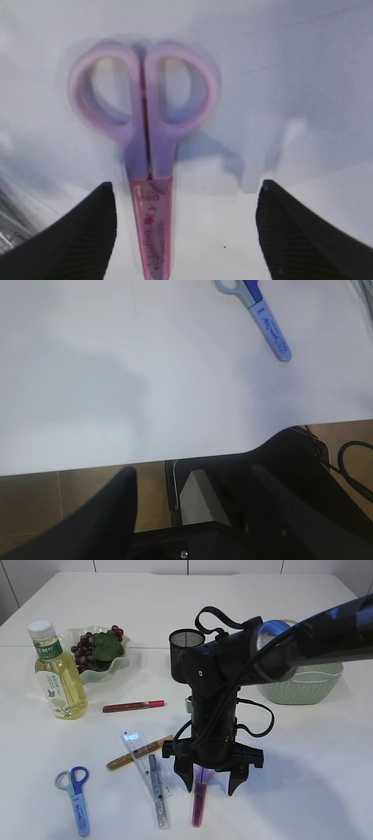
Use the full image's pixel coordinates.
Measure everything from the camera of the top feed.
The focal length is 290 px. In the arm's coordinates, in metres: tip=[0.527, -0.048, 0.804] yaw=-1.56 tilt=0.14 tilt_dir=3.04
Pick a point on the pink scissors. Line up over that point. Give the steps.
Pink scissors: at (147, 151)
Going straight down, the gripper lands at: (185, 176)
Error right in the image: about -0.015 m
Error up in the image: about 0.017 m
Image right, in the arm's axes = (cos(yaw), sin(yaw)) = (cos(-1.56), sin(-1.56)) = (0.011, -1.000)
Image up, in the arm's axes = (-sin(yaw), cos(yaw)) = (1.000, 0.011)
Move = error right * image right + error up * image up = -0.015 * (0.011, -1.000) + 0.017 * (1.000, 0.011) = (0.017, 0.015) m
New position = tip + move = (0.527, -0.048) + (0.017, 0.015) = (0.544, -0.033) m
Distance to move = sqrt(0.017^2 + 0.015^2) = 0.023 m
Lined up already (within 0.02 m)? 0.023 >= 0.02, so no
